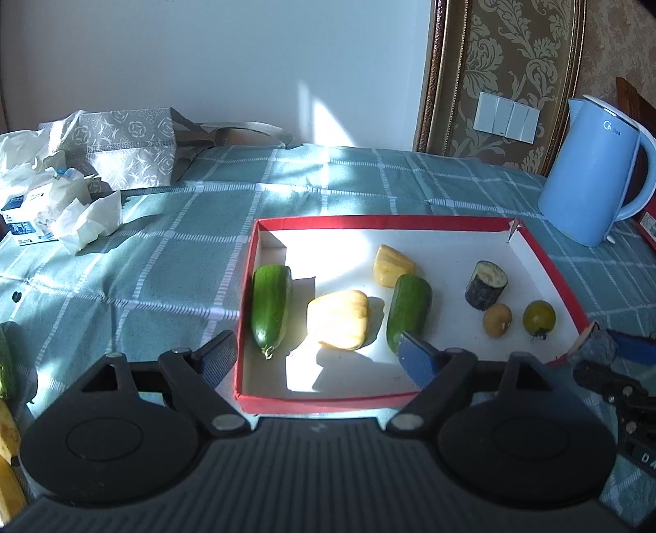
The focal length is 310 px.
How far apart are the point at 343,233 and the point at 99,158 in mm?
397

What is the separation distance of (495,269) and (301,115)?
1.836 ft

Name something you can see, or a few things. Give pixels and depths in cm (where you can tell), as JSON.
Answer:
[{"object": "patterned bag", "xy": [123, 151], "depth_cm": 37.7}, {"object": "blue kettle", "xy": [590, 176]}, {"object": "small brown fruit", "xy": [496, 320], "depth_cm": 22.6}, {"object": "green tomato", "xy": [539, 318], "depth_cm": 22.0}, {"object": "cucumber", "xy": [5, 360]}, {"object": "red-rimmed white tray", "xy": [369, 222], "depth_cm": 31.7}]

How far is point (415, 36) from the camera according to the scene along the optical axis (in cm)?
48.0

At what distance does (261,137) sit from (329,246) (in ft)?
1.253

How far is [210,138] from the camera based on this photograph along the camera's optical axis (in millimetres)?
502

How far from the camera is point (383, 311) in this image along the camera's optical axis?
0.258 metres

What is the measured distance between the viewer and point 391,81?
57.0cm

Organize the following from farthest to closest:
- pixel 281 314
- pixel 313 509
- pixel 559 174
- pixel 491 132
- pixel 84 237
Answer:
pixel 491 132 > pixel 559 174 > pixel 84 237 > pixel 281 314 > pixel 313 509

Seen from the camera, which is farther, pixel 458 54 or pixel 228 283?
pixel 458 54

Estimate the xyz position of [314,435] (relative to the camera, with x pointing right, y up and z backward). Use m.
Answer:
(-0.001, -0.036, -0.056)

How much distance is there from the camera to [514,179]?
498mm

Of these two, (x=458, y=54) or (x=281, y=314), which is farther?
(x=458, y=54)

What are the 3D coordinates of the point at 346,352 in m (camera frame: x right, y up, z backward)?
(0.021, -0.071, -0.227)

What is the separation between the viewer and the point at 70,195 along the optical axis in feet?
1.041

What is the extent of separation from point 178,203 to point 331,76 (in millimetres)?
436

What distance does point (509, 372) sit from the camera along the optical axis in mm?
71

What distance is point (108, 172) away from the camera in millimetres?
376
